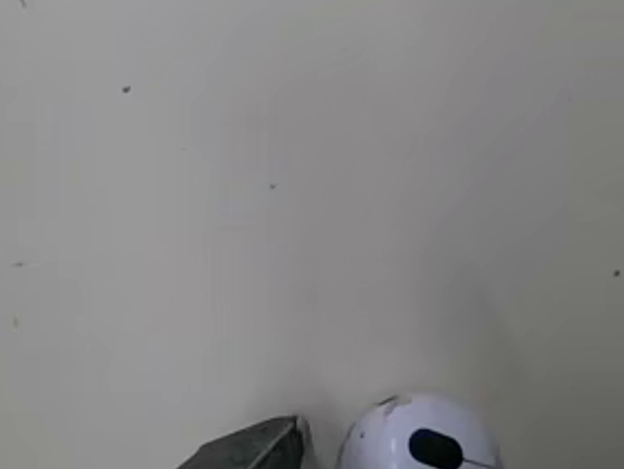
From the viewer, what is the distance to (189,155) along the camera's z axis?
4.11 inches

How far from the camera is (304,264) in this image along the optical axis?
10.2 centimetres

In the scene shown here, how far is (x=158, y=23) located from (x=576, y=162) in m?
0.050

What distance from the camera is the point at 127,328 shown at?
10.6cm

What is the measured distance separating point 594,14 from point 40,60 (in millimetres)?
64

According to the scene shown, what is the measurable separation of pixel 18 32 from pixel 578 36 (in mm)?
64

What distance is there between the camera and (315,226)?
0.333 ft

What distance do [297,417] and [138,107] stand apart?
0.040m

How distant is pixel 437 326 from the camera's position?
9.9 centimetres

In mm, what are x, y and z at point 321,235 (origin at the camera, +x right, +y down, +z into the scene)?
(1, 0, 101)

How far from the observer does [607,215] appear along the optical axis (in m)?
0.097

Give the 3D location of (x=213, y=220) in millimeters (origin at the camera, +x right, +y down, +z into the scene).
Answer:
(-11, -1, 104)

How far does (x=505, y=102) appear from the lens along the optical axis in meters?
0.098

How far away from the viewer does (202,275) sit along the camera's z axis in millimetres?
104

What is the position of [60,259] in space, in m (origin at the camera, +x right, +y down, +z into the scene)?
(-0.030, 0.003, 0.107)

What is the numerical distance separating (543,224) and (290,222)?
0.096ft

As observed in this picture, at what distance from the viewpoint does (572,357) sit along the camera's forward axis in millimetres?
97
